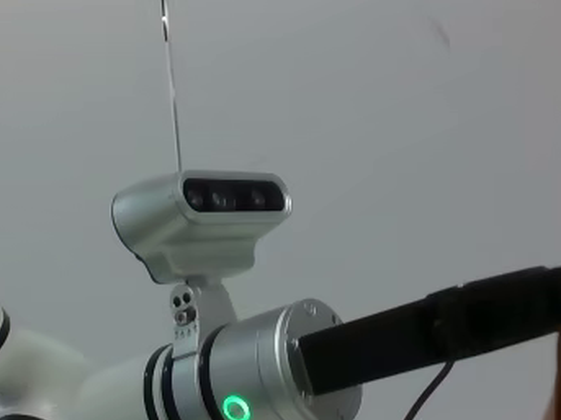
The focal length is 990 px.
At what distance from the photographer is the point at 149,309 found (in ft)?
2.690

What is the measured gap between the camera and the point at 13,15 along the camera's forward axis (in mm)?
807

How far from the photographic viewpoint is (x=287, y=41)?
2.773 ft

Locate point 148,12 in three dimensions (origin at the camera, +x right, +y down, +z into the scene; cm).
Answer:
(-11.0, -16.4, 82.6)

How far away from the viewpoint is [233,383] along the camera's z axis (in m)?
0.441

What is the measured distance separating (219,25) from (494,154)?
0.260 m

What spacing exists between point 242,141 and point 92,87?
13.3 cm

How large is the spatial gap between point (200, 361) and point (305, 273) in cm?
39.3

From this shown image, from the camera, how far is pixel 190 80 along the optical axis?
830mm

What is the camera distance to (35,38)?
809 mm

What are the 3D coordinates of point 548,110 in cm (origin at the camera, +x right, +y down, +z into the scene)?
(22.9, -8.5, 88.2)

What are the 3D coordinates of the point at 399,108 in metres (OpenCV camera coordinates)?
(0.101, -0.086, 0.861)

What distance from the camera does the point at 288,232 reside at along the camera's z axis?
0.841 meters

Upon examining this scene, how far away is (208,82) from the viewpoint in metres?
0.833

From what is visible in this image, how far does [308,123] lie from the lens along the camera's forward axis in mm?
847

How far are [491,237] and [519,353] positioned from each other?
10.4cm

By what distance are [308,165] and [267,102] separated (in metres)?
0.064

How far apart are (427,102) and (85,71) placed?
0.954 feet
